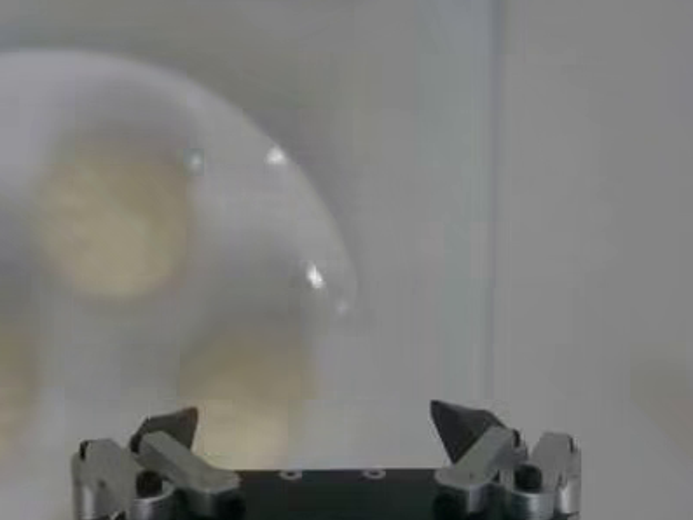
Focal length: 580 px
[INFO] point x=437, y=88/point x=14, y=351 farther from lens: point x=437, y=88
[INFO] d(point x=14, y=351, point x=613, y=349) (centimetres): 37.1
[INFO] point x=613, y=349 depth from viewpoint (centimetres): 40.7
